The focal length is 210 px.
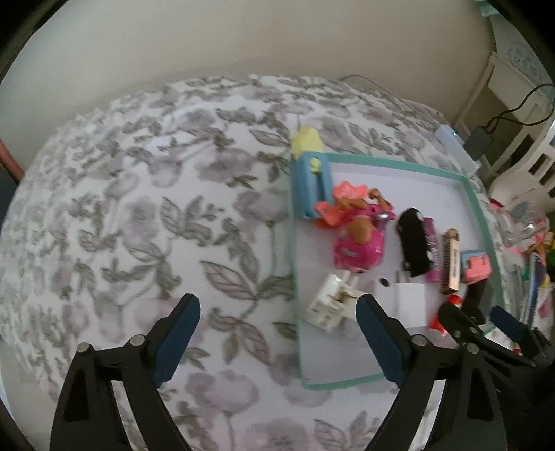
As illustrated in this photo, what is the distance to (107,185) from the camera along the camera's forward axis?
0.24 m

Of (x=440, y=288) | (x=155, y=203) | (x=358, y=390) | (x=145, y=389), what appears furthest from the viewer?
(x=155, y=203)

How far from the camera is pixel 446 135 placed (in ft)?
0.93

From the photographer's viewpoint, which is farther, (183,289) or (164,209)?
(164,209)

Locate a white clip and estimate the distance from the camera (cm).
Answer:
(329, 305), 14.6 cm

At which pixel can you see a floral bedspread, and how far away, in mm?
[138, 208], 227 mm

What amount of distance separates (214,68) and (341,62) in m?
0.29

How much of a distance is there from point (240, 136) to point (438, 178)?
301mm

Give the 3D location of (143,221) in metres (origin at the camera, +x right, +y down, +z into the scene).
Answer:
(-0.161, -0.021, 0.220)

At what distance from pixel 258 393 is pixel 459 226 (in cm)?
33.1

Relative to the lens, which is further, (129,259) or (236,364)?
(129,259)

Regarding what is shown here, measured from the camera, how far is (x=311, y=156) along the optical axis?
0.664 feet

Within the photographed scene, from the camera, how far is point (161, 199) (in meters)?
0.23

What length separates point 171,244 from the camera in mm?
210

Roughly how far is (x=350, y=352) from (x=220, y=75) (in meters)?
0.55

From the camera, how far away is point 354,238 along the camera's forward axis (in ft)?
0.52

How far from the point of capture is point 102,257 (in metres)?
0.20

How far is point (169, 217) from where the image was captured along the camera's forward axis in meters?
0.22

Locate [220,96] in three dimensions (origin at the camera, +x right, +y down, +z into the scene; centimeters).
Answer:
(-10.4, -26.2, 32.2)
